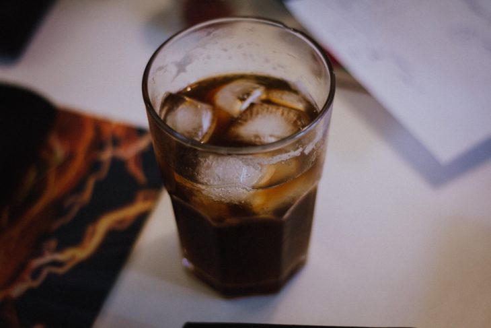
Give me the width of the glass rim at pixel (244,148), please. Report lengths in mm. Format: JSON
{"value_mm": 78}
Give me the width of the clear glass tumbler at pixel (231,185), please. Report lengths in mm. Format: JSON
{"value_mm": 78}
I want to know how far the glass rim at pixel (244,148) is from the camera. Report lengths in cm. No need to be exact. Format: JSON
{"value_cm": 29}
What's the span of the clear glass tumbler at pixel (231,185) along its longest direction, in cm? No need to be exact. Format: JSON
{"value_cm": 13}
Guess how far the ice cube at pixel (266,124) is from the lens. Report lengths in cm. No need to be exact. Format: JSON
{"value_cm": 34}
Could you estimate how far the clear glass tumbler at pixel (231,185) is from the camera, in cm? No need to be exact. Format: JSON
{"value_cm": 31}
